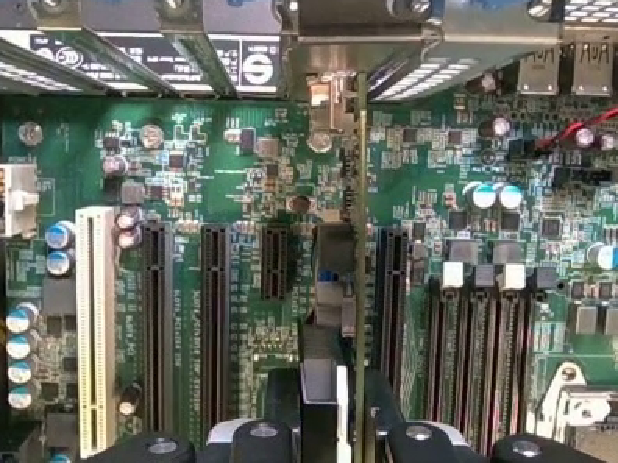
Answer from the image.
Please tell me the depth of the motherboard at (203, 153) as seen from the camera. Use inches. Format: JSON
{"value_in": 8.4}
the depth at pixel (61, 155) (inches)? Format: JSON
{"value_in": 8.3}
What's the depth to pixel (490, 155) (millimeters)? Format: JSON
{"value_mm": 218}
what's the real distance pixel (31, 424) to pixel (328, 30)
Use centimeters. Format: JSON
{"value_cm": 18.1}
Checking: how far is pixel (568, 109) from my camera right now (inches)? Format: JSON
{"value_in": 8.5}
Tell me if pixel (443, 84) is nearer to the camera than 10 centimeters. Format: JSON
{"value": false}
